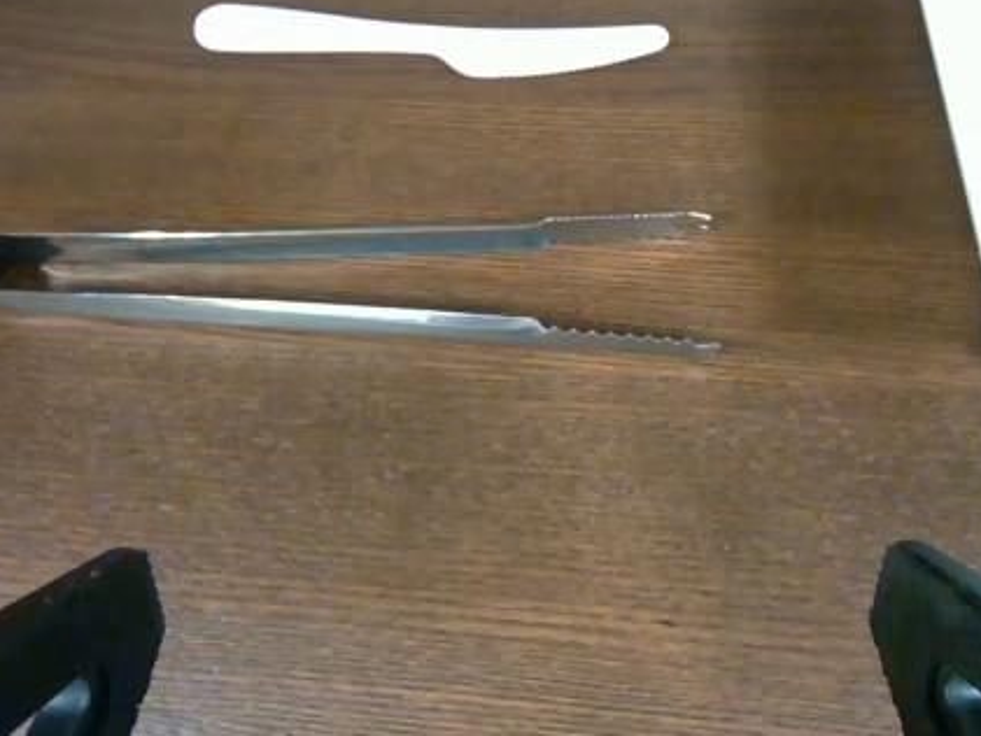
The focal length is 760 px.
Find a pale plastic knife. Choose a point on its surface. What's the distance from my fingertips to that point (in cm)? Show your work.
Where the fingertips would meet: pixel (515, 586), depth ~ 9.5 cm
Pale plastic knife: pixel (490, 52), depth ~ 26.7 cm
Forward = object depth - fingertip depth = 26.7 - 9.5 = 17.2 cm
Right of the fingertips ~ -1.1 cm
Down from the fingertips ~ -12.8 cm
Total distance = sqrt(forward**2 + right**2 + down**2) = sqrt(17.2**2 + (-1.1)**2 + (-12.8)**2) = 21.5 cm
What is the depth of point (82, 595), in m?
0.080
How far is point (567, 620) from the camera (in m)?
0.181
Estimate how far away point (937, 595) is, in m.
0.082
